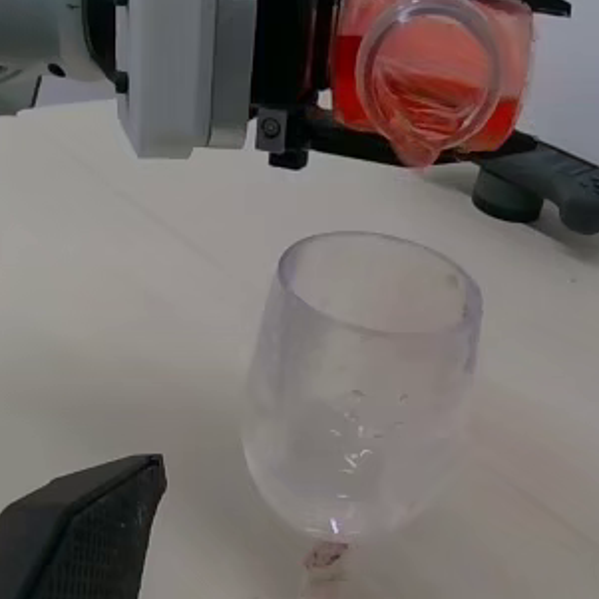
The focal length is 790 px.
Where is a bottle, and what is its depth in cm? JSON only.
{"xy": [432, 58], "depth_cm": 20.1}
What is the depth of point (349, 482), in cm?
22.4
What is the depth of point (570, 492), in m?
0.414
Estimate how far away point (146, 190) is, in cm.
62.4
